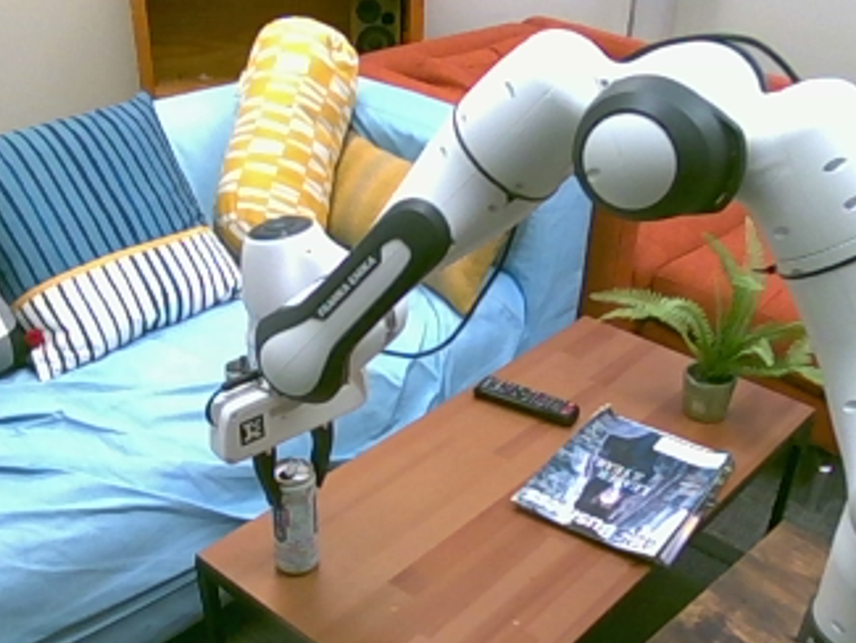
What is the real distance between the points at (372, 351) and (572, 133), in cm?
30.3
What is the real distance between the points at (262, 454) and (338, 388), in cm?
22.4
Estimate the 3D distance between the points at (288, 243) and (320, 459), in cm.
31.0
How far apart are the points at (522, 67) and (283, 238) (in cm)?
31.7
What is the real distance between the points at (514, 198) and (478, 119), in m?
0.071
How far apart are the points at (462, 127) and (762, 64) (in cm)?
23.8
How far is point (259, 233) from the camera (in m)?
1.049
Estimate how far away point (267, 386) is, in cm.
112.8
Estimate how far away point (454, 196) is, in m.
0.873
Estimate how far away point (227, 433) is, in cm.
112.2
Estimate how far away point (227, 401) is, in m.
1.117
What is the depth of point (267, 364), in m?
0.991
